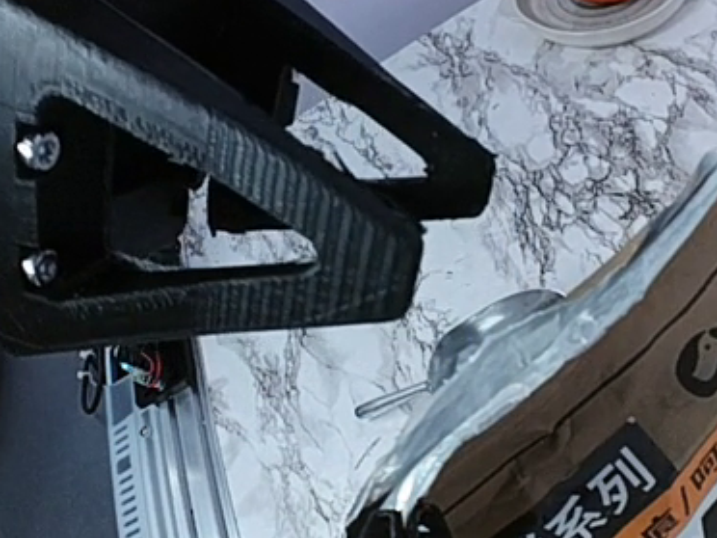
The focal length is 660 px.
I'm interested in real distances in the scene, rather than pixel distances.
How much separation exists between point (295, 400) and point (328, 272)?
0.440m

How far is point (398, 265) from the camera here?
9.9 cm

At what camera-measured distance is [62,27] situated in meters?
0.091

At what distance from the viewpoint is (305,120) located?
73.6cm

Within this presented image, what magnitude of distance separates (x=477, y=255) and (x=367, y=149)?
0.196m

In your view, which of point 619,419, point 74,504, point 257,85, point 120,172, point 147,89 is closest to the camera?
point 147,89

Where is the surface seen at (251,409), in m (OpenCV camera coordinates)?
(-0.089, 0.117, 0.542)

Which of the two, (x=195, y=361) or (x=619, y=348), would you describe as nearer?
(x=619, y=348)

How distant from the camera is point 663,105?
0.498 metres

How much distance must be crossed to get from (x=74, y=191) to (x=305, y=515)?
40.3 cm

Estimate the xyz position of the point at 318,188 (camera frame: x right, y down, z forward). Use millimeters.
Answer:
(-6, -12, 96)

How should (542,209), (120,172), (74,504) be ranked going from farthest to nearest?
(74,504), (542,209), (120,172)

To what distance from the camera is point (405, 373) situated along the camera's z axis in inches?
19.23

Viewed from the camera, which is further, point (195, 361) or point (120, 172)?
point (195, 361)

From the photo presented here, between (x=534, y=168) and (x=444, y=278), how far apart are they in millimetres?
120

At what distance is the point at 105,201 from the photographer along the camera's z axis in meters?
0.118

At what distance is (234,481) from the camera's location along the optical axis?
511 mm

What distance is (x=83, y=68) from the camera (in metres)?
0.092

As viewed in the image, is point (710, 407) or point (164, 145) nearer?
point (164, 145)

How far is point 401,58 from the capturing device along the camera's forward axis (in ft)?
2.330

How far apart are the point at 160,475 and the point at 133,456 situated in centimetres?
4.5

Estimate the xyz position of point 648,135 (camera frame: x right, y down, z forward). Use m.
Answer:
(0.233, -0.104, 0.492)

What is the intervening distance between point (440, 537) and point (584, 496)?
43mm
